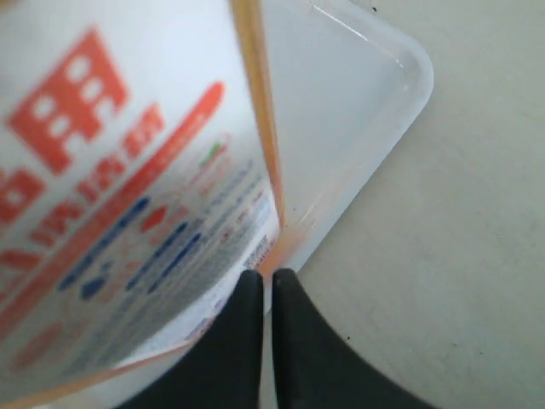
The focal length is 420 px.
Report the depth value at point x=292, y=117. I need it in metres. Just the number.

0.224

Looking at this photo, would you say point x=393, y=47 is nearer to the camera than point x=321, y=378?

No

Need the closer of point x=278, y=29 and point x=461, y=175 to the camera.

point x=461, y=175

please estimate depth for point x=530, y=102
I need it in metres. Just the number.

0.217

Need depth of point x=483, y=272 from the camera. I need it in metres. Just the number.

0.193

